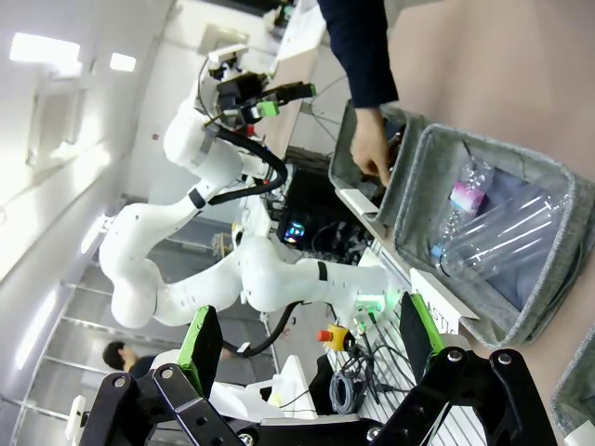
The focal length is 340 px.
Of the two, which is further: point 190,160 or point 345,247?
point 345,247

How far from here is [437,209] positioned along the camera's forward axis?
520mm

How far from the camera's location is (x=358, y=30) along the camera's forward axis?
1.591 ft

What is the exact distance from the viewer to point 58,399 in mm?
2162

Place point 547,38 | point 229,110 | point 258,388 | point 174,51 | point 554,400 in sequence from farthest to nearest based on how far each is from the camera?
1. point 174,51
2. point 258,388
3. point 229,110
4. point 547,38
5. point 554,400

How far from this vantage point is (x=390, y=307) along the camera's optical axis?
813 millimetres

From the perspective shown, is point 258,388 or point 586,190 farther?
point 258,388

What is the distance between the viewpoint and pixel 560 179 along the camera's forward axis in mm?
309

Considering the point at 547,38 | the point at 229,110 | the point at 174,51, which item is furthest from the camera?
the point at 174,51

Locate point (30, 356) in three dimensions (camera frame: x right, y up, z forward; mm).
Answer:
(-2529, -1178, 2242)

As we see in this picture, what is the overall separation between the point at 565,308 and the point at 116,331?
3818 mm

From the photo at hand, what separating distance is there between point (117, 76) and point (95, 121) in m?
0.703

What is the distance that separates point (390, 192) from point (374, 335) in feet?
1.453

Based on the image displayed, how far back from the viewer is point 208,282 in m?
0.788

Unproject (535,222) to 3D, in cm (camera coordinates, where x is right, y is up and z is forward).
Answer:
(29.4, 0.9, 35.6)

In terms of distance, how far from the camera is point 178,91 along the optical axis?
14.980 feet

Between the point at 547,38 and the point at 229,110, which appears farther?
the point at 229,110

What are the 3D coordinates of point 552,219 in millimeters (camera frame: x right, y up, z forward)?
(303, 12, 329)

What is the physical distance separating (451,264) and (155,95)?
16.811 ft

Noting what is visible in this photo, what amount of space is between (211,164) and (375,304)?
52.5cm

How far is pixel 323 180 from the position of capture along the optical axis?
2.072 metres

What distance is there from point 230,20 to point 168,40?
96.6cm

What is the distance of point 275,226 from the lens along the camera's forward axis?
84.16 inches
